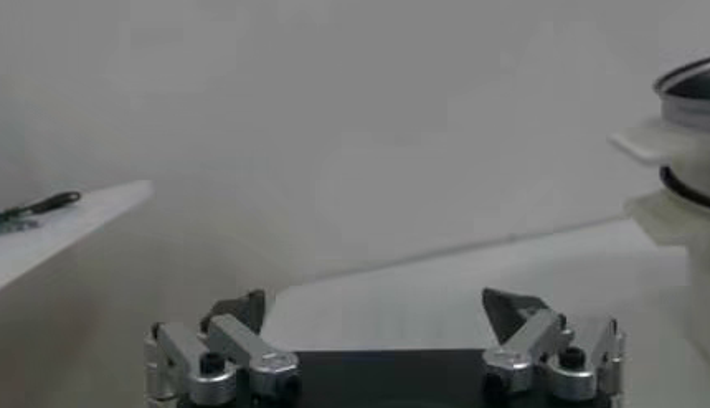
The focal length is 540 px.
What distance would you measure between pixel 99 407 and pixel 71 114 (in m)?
0.478

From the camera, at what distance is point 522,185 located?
729 millimetres

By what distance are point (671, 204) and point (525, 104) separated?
322 mm

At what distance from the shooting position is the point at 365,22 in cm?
68.4

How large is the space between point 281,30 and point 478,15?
252 millimetres

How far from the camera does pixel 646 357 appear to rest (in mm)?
463

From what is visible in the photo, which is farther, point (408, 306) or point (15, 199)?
point (15, 199)

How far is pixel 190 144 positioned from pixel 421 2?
0.366 metres

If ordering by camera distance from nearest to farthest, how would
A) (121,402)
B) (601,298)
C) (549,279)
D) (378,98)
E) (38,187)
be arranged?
(601,298)
(549,279)
(378,98)
(38,187)
(121,402)

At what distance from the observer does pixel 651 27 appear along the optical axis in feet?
2.161

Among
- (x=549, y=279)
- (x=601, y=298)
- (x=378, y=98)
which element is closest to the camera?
(x=601, y=298)

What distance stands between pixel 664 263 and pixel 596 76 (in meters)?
0.243

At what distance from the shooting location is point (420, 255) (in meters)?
0.766

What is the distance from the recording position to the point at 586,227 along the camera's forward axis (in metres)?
0.727

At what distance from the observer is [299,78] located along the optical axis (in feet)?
2.333

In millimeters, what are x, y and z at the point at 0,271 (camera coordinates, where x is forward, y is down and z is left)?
(426, 53, 281)

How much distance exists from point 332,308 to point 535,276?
24.5 centimetres

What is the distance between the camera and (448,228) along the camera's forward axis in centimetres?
75.4

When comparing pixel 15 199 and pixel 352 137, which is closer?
pixel 352 137

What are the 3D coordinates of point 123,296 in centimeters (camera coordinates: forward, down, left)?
(83.1, 14.0, 35.5)

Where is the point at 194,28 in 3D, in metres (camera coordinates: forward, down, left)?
(0.704, -0.233, 0.214)

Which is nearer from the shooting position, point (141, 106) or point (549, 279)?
point (549, 279)

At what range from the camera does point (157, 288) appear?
0.820 meters
